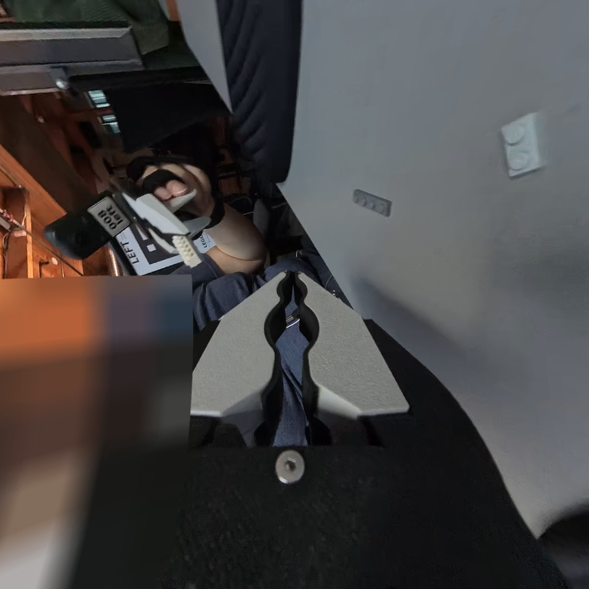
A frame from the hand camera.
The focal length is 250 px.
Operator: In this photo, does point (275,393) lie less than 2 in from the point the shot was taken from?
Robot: no
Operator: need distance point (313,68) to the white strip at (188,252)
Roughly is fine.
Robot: 6 in
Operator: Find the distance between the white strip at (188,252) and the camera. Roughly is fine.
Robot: 8 in
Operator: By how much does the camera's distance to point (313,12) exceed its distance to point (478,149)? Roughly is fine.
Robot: 2 in
